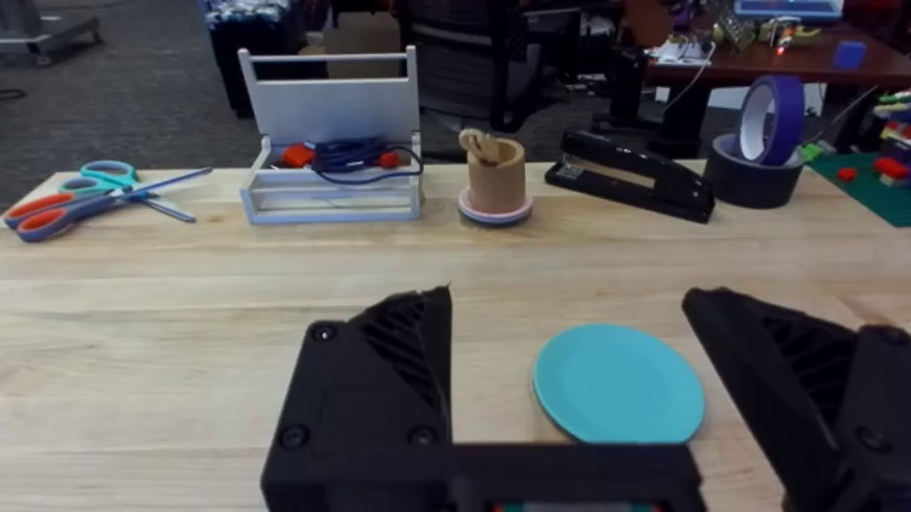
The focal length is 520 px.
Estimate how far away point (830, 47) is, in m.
1.447
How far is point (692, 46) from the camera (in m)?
1.378
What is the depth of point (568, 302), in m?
0.447
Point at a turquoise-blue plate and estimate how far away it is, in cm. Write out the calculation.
Location: (618, 390)
Edge pixels: (534, 384), (699, 384)
Apparent size = 699 - 534 = 165 px
Physical size ≈ 11.5 cm
Distance = focal length · physical size / apparent size = 520 · 11.5 / 165 = 36.2 cm
